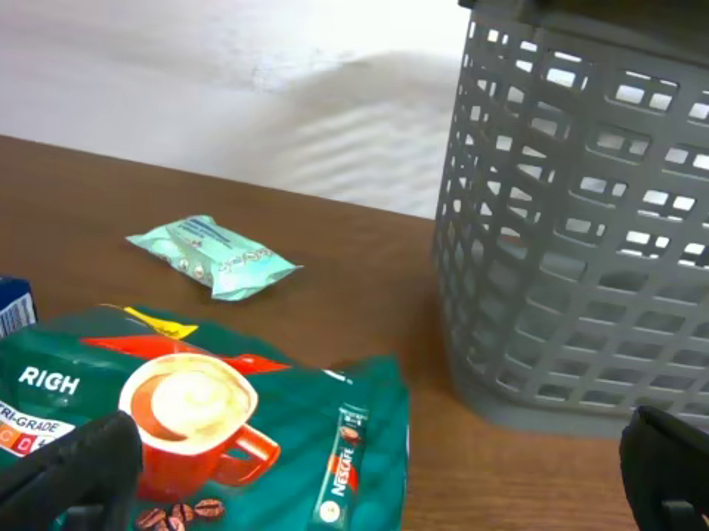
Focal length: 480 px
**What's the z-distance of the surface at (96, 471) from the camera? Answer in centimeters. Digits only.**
8.3

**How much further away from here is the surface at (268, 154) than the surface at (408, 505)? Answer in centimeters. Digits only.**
34.1

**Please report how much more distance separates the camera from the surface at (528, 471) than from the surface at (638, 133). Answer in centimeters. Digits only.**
9.7

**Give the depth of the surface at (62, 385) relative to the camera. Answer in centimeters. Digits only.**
21.3

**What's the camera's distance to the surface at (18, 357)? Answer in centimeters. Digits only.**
22.0

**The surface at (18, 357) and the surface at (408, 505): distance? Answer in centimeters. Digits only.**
20.8

